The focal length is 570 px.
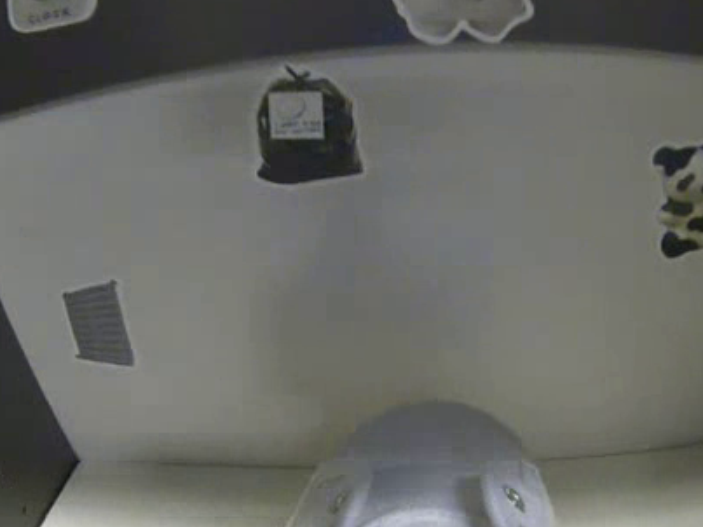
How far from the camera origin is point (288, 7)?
0.161m

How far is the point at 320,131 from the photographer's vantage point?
0.599 ft

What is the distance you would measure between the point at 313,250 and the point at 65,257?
0.102m

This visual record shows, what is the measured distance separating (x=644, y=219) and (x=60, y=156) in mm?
219

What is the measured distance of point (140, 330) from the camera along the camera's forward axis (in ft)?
0.726

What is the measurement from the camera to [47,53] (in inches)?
6.46

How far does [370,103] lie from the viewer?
0.177 metres

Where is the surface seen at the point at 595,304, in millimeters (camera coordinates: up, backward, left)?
(-15, -209, -98)

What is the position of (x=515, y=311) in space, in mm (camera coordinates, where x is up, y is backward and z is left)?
(-20, -212, -65)

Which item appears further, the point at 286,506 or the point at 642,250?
the point at 286,506

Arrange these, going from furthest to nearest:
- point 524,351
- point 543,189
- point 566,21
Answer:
point 524,351 → point 543,189 → point 566,21

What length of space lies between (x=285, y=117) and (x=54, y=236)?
0.352 ft

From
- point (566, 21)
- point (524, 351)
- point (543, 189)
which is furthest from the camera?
point (524, 351)

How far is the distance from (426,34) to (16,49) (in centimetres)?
14.1

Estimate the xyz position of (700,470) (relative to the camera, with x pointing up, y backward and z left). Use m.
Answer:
(-0.109, -0.229, -0.186)

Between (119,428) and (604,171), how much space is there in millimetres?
253

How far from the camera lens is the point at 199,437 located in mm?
249

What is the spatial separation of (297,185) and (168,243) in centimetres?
5.6

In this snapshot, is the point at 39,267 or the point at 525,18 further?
the point at 39,267

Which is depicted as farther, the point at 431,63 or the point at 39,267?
the point at 39,267

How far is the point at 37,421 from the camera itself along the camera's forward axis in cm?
23.5

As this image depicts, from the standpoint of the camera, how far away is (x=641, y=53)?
0.161m

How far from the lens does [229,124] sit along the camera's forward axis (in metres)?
0.182
